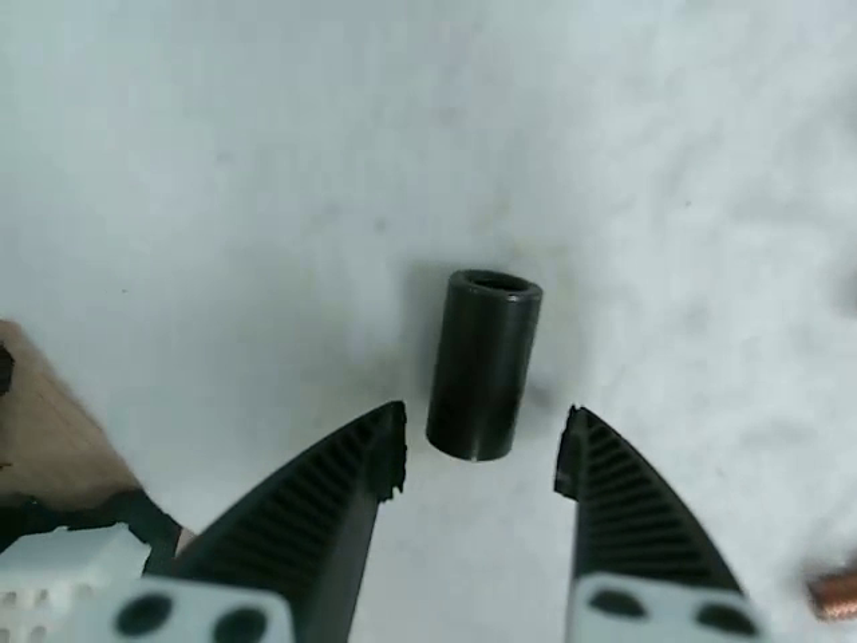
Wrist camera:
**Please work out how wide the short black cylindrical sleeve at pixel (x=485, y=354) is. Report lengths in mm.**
About 17 millimeters, judging by the image.

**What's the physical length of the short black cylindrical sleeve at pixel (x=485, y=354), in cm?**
4 centimeters, roughly.

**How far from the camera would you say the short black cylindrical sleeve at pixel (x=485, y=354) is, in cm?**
11 centimeters.

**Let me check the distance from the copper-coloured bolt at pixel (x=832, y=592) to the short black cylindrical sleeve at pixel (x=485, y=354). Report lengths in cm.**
It comes to 9 centimeters.

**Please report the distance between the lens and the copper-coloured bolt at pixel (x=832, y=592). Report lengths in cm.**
About 13 centimeters from the camera.

